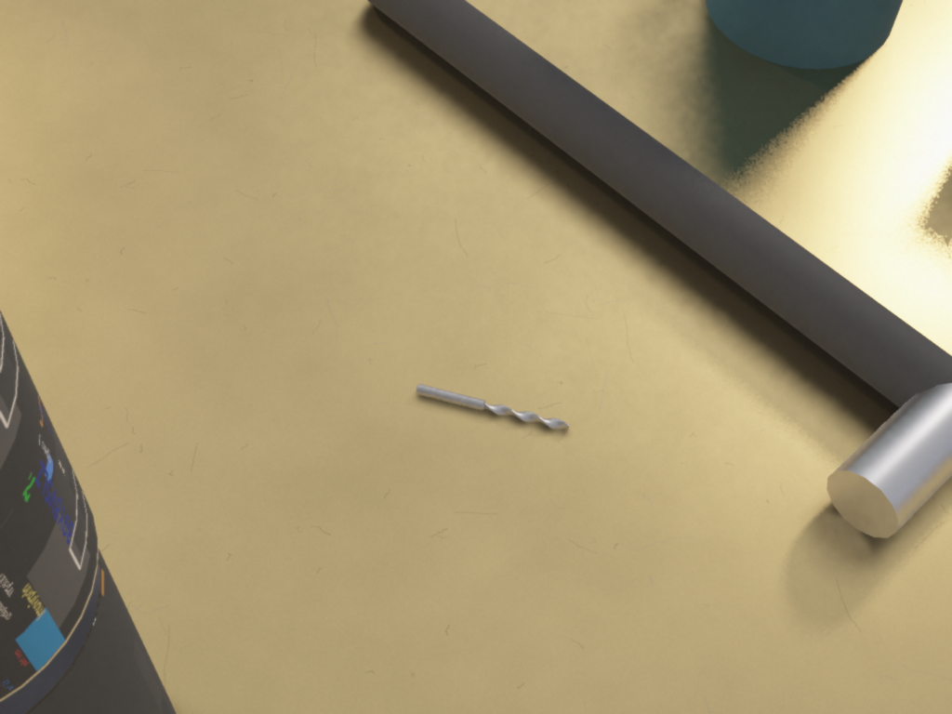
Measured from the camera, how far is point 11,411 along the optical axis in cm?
20.6

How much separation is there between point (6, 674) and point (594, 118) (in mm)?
317

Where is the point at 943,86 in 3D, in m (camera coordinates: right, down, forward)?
(0.198, -0.115, 0.536)

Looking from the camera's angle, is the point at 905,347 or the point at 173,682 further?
the point at 905,347

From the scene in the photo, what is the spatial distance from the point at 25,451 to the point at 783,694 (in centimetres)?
25.2

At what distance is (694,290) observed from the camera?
18.44 inches

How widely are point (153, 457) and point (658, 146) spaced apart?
0.22 meters

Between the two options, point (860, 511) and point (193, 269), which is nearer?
point (860, 511)

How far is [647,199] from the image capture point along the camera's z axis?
1.548 feet

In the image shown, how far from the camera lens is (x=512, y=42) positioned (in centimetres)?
50.5

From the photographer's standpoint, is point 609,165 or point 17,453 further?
point 609,165

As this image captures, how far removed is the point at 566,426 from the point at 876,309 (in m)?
0.11

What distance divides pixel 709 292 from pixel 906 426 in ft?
0.30

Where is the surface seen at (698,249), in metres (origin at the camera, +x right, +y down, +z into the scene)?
(0.082, -0.040, 0.466)

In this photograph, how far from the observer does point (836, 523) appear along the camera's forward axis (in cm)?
41.4

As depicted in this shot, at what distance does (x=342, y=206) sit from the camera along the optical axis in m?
0.49

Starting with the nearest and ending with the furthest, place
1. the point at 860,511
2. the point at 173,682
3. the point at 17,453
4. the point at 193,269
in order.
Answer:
the point at 17,453
the point at 173,682
the point at 860,511
the point at 193,269

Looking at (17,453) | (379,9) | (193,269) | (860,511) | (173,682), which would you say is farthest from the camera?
(379,9)

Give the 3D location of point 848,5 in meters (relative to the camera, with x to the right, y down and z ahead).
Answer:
(0.151, -0.143, 0.512)

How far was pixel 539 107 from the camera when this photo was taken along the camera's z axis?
0.49 metres

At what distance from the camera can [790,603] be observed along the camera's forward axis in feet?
1.30

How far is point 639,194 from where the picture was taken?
0.47m

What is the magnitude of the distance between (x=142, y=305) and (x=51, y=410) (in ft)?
0.17
